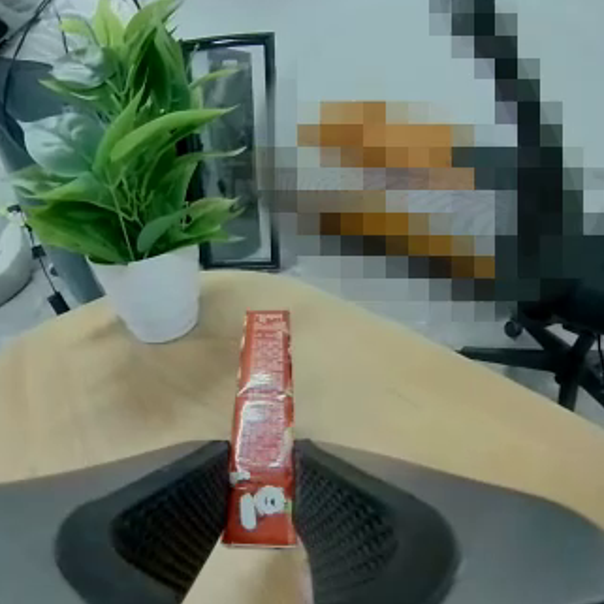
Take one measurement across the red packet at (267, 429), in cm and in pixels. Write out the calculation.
Actual size ≈ 2.5 cm
Endpoints: (232, 429), (292, 429)
Size in pixels = 292 - 232 = 60 px
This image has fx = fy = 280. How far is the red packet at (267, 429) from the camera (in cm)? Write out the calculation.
Distance = focal length * actual size / size in pixels = 280 * 2.5 / 60 = 11.7 cm
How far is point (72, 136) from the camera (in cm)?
15.9
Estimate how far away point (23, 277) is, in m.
1.48
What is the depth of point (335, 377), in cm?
23.2
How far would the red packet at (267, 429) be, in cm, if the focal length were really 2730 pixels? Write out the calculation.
Distance = focal length * actual size / size in pixels = 2730 * 2.5 / 60 = 113.8 cm
